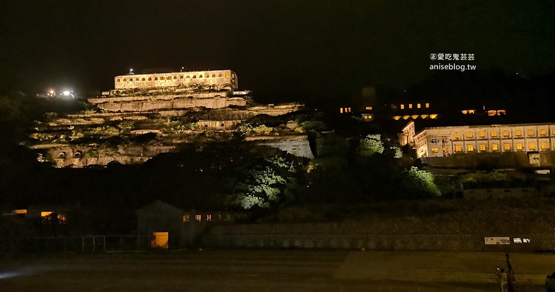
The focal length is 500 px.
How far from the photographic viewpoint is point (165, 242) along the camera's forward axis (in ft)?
117

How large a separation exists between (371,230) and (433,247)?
4.28 metres

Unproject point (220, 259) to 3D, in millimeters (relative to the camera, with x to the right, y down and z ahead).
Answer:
(-3231, 6443, 28554)

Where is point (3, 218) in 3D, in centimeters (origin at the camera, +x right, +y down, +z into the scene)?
(-2144, 563, 3909)

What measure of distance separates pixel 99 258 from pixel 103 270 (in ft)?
19.6

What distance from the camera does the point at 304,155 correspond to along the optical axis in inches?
2546

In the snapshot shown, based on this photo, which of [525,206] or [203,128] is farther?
[203,128]

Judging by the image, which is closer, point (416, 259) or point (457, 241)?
point (416, 259)

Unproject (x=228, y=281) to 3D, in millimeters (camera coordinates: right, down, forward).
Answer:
(-1942, 5373, 19939)

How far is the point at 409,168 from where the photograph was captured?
54.5 meters

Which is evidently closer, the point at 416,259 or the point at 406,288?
the point at 406,288

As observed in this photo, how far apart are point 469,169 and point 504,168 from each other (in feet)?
12.5

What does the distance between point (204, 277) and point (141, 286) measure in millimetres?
3114

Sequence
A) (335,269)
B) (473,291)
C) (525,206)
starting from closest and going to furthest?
1. (473,291)
2. (335,269)
3. (525,206)

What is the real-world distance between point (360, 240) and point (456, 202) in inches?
457

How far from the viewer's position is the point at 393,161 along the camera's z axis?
60003 mm

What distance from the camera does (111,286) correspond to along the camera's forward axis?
18.6 m

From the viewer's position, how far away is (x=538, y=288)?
1908 cm

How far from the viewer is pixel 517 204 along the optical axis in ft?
134

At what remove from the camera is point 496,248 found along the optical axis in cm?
3317

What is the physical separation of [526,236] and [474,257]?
652 cm

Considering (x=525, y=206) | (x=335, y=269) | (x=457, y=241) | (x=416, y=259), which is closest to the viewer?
(x=335, y=269)

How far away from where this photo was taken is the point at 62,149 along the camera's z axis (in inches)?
2726
